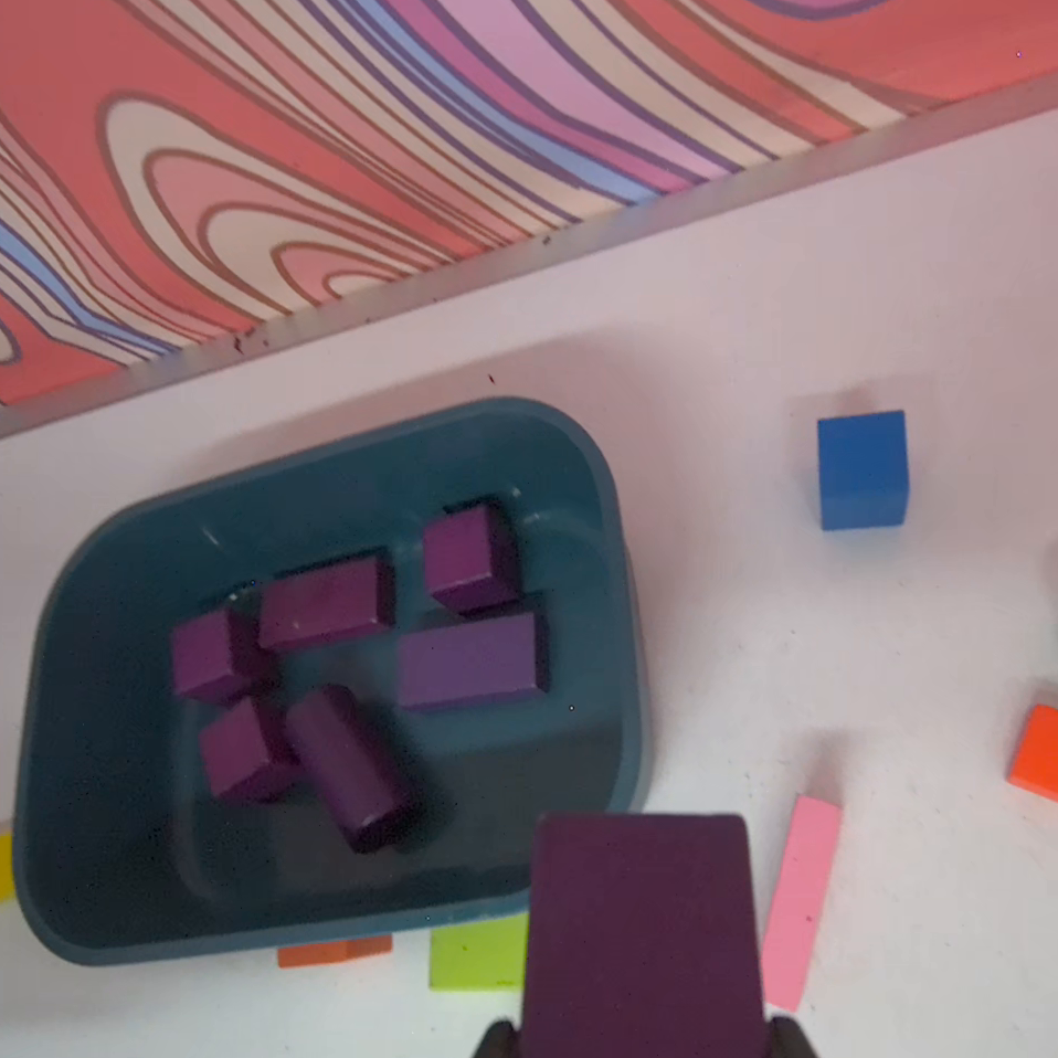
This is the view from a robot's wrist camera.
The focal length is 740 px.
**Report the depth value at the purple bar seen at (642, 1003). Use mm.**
Close to 89 mm.

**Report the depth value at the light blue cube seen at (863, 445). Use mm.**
Close to 263 mm.

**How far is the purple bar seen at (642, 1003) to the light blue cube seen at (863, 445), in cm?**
Estimated: 21.8 cm.

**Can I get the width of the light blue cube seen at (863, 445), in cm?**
3.0 cm, roughly.

